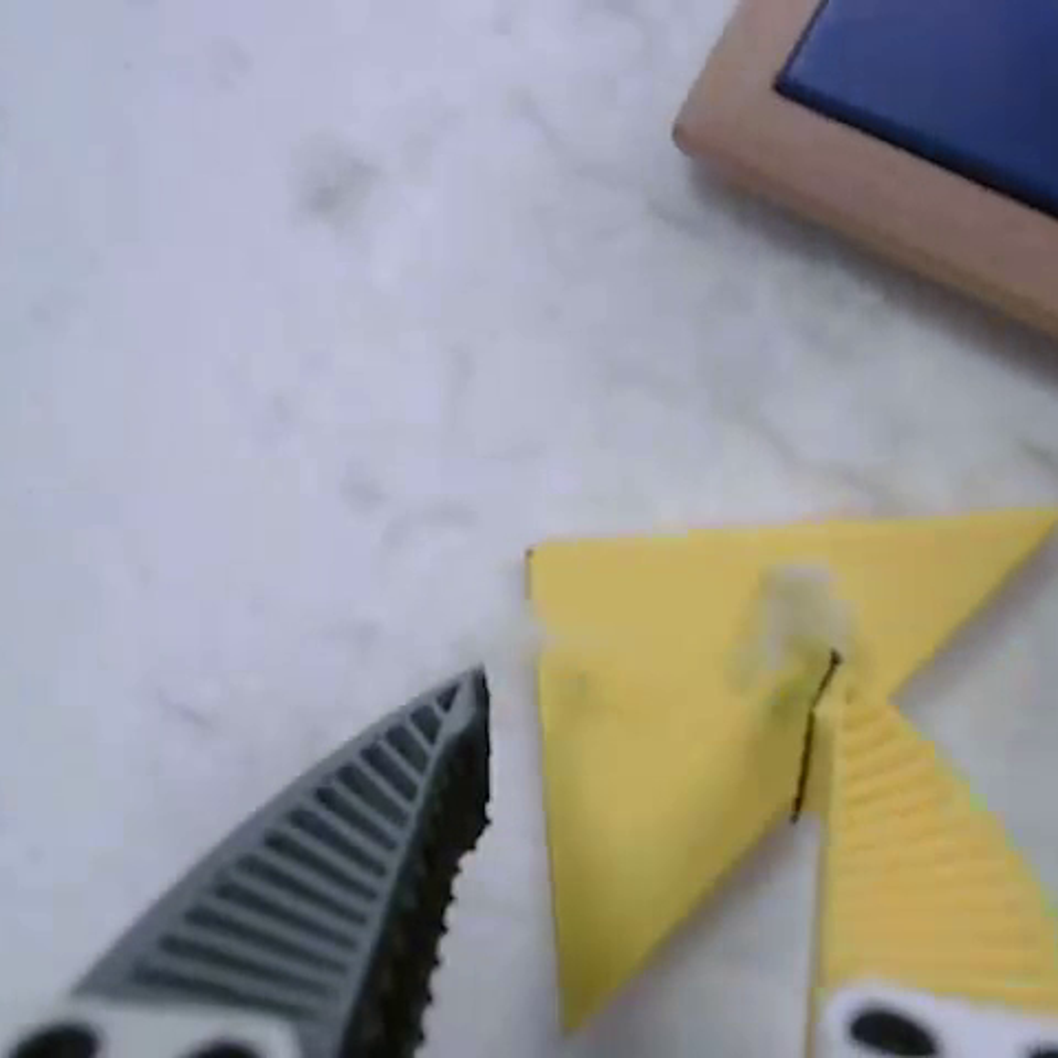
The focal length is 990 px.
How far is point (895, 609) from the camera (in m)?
0.126
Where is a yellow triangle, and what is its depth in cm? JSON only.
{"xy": [666, 770], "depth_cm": 13.6}
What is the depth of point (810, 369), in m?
0.136
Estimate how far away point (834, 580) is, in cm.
12.9
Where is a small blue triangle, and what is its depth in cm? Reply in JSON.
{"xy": [990, 89], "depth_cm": 12.3}
